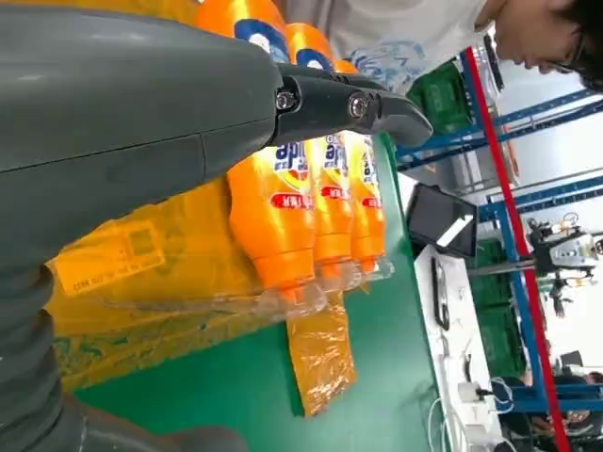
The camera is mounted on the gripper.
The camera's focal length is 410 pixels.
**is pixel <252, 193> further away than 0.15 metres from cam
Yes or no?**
Yes.

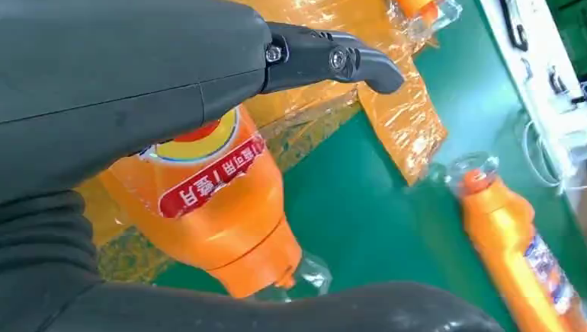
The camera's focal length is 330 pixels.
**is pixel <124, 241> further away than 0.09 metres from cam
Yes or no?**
Yes.

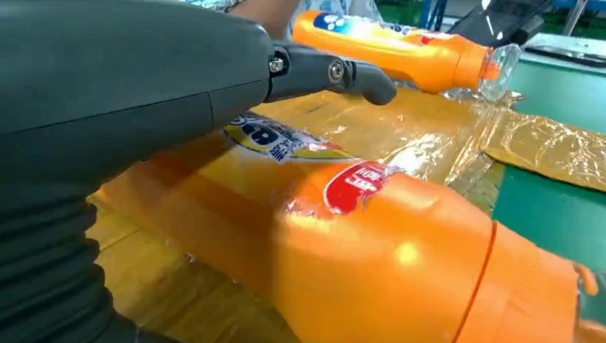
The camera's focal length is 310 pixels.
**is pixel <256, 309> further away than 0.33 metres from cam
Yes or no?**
No.

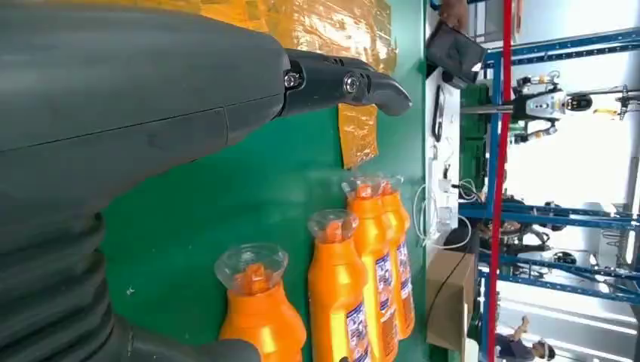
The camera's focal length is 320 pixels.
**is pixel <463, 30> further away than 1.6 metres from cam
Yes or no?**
No.

